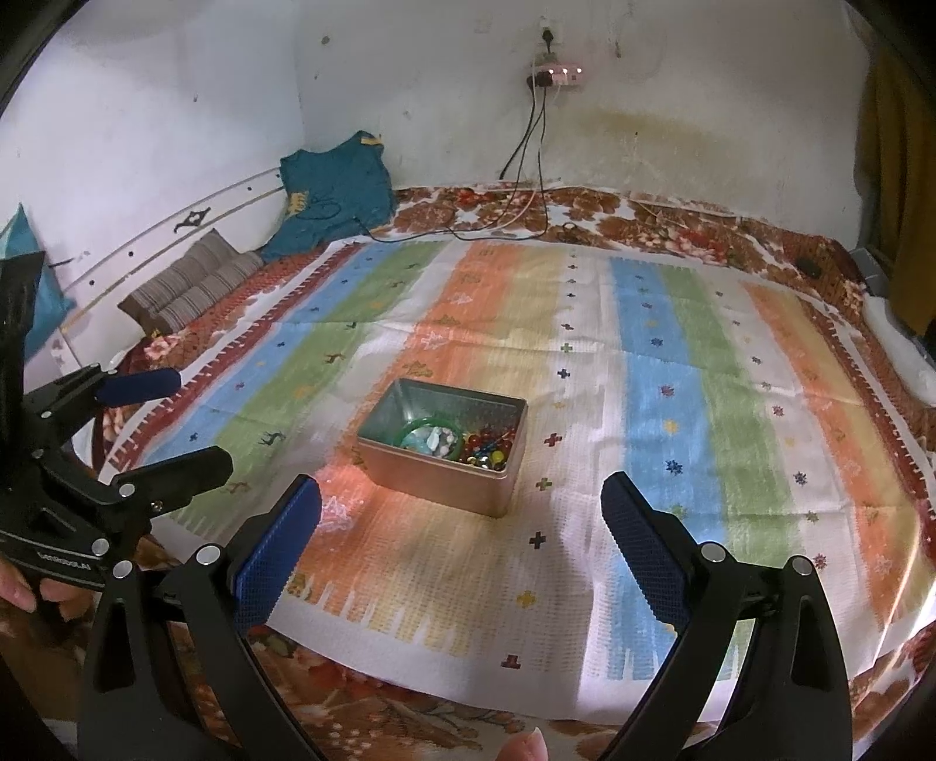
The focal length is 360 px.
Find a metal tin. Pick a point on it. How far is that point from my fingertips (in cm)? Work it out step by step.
Where the fingertips would meet: at (469, 482), depth ≈ 12.9 cm
Metal tin: at (456, 484), depth ≈ 29.8 cm
Ahead = object depth - fingertip depth = 29.8 - 12.9 = 16.9 cm
Right of the fingertips ≈ -1.0 cm
Down from the fingertips ≈ 5.0 cm
Straight-line distance = √(ahead² + right² + down²) = √(16.9² + (-1.0)² + 5.0²) = 17.7 cm
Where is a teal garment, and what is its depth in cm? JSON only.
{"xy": [339, 191], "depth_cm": 99.8}
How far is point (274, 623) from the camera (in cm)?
21.7
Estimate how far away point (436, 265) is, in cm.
73.1
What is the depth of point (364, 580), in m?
0.259
